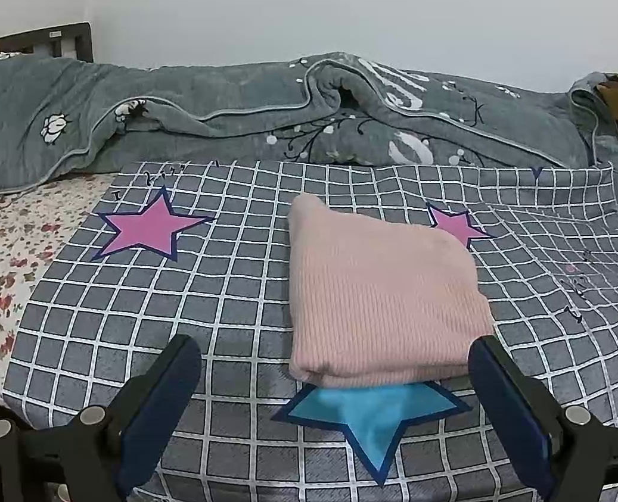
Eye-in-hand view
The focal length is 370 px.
Question: Less than 700 millimetres from the camera: is that where the blue star at (x=370, y=415) is?
Answer: yes

Question: Give me the range from the camera to the rumpled grey-green quilt at (x=233, y=123). Report lengths in mm.
Answer: 662 millimetres

Question: Looking at this photo, what's the depth of the spot at (x=118, y=25)? Report lengths in mm.
Answer: 931 millimetres

Question: What is the distance between the camera and the folded pink ribbed knit garment at (x=382, y=296)? Report lengths in mm.
Answer: 327 millimetres

Question: What's the distance from my viewpoint to the spot at (x=95, y=304)? Report lengths in mm.
Answer: 364 millimetres

